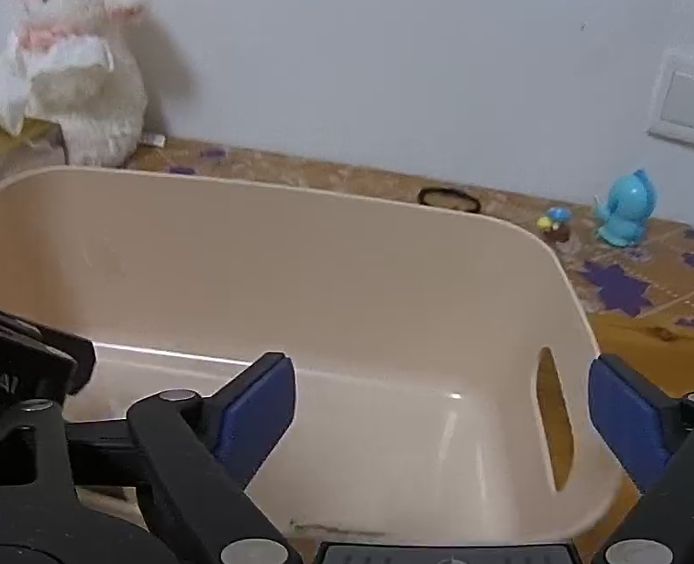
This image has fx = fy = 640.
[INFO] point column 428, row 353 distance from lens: 36.6 cm
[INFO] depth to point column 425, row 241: 33.5 cm
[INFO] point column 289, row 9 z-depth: 58.0 cm
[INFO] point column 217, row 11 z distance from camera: 59.4 cm
